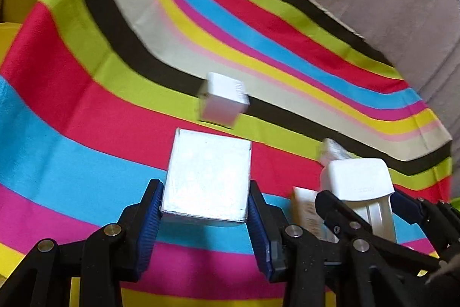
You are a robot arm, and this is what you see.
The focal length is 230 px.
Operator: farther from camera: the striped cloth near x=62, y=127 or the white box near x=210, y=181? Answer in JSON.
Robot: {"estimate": "striped cloth"}
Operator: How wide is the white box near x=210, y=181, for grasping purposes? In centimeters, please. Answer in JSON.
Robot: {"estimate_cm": 3.9}
